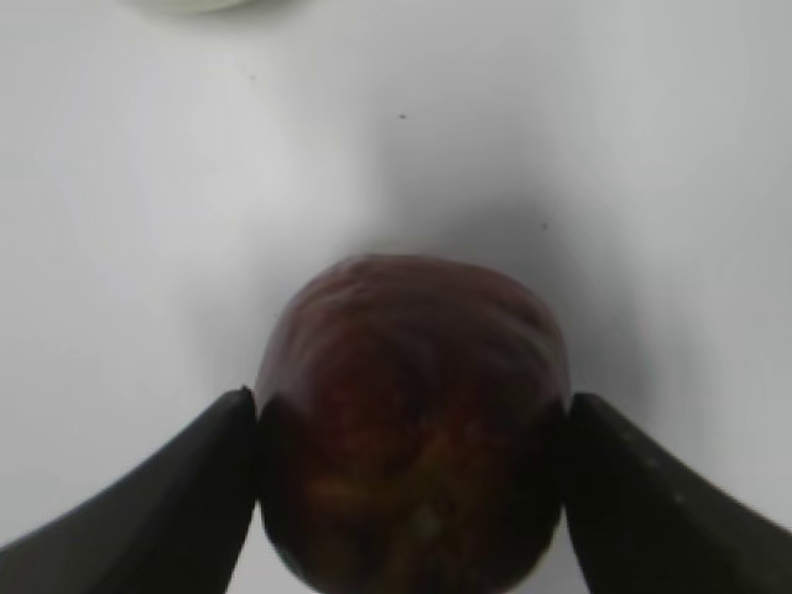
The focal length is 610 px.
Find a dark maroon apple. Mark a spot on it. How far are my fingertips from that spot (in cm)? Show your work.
Where the fingertips would meet: pixel (410, 444), depth ≈ 12.0 cm
Dark maroon apple: pixel (402, 469), depth ≈ 9.5 cm
Forward = object depth - fingertip depth = 9.5 - 12.0 = -2.5 cm
Right of the fingertips ≈ -0.2 cm
Down from the fingertips ≈ -0.3 cm
Distance = √(forward² + right² + down²) = √((-2.5)² + (-0.2)² + (-0.3)²) = 2.5 cm
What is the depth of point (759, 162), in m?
0.172
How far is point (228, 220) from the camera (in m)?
0.175
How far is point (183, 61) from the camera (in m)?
0.165
